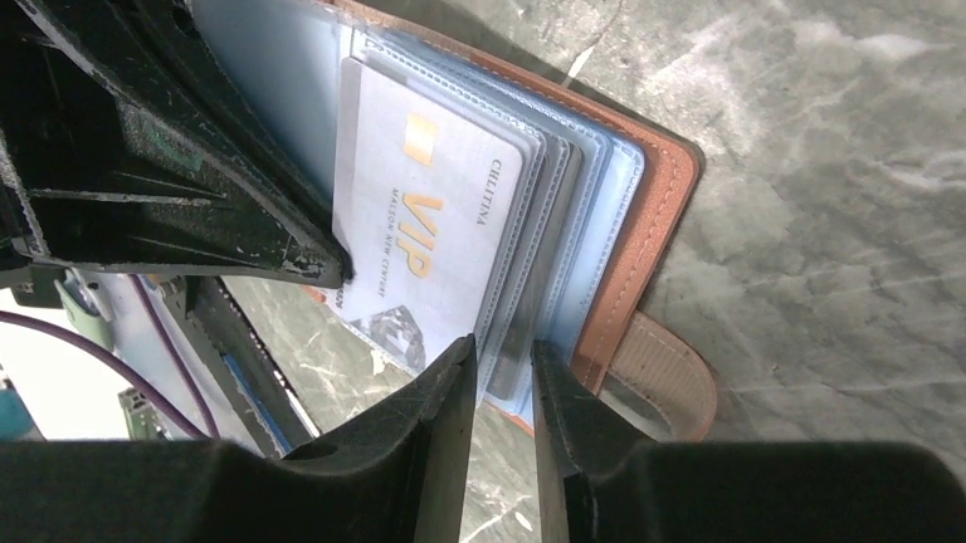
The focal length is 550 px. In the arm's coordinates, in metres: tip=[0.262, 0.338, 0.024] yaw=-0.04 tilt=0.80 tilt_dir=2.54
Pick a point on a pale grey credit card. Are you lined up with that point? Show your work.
Pale grey credit card: at (427, 170)
Going straight down, the gripper lands at: (507, 347)
Error right in the image ≈ -0.021 m
Error up in the image ≈ 0.047 m
Image right, in the arm's axes = (cos(yaw), sin(yaw)) = (cos(-0.04), sin(-0.04)) = (0.999, -0.040)
Image up, in the arm's axes = (-sin(yaw), cos(yaw)) = (0.040, 0.999)
Move = error right * image right + error up * image up = -0.021 * (0.999, -0.040) + 0.047 * (0.040, 0.999) = (-0.019, 0.048) m
Goal = tip + move = (0.262, 0.338) + (-0.019, 0.048) = (0.243, 0.386) m
Length of the move = sqrt((-0.019)^2 + 0.048^2) = 0.052 m
Lined up (within 0.02 m)? 0.052 >= 0.02, so no
